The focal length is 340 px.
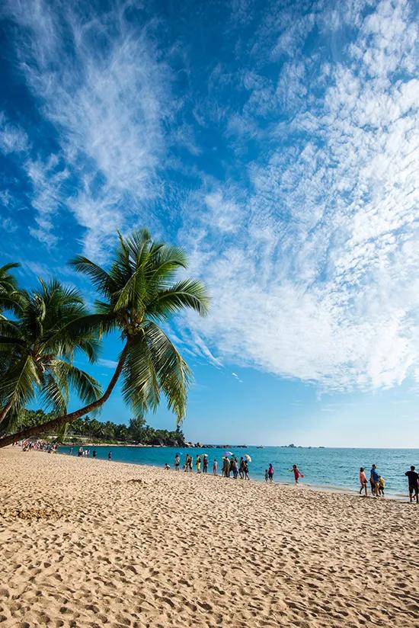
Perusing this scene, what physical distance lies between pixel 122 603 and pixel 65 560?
163 cm

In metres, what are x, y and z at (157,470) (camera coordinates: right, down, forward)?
(-4.20, 12.61, 27.14)

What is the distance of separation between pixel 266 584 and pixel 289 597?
47 centimetres

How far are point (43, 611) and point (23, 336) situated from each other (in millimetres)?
7802

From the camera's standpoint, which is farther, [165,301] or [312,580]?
[165,301]

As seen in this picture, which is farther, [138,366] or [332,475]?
[332,475]

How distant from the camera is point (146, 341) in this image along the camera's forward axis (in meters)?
8.76

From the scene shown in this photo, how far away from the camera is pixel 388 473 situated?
42.9 m

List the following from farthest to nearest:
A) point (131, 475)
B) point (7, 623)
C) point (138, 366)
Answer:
1. point (131, 475)
2. point (138, 366)
3. point (7, 623)

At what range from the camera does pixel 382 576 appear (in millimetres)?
5730

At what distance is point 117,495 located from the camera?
38.7ft

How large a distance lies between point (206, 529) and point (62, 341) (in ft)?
19.3

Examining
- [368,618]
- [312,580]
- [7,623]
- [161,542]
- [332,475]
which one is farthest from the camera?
[332,475]

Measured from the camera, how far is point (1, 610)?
3.78 meters

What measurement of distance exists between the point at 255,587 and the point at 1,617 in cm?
333

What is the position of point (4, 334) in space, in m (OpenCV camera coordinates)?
(-6.33, 0.65, 10.38)

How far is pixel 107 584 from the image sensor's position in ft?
15.5

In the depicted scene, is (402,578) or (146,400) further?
(146,400)

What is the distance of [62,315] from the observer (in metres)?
9.82

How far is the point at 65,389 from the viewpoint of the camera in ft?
33.3

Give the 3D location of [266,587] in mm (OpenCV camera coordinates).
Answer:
(847, 4089, 5031)

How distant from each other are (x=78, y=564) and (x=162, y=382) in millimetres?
4134

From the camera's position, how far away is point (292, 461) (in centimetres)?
7406
